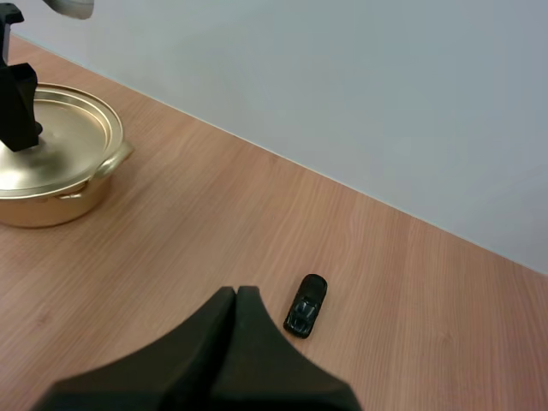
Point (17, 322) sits 10.8 in from the camera.
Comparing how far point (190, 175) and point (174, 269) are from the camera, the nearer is point (174, 269).
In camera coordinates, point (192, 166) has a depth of 17.0 in.
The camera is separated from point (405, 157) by 16.2 in.
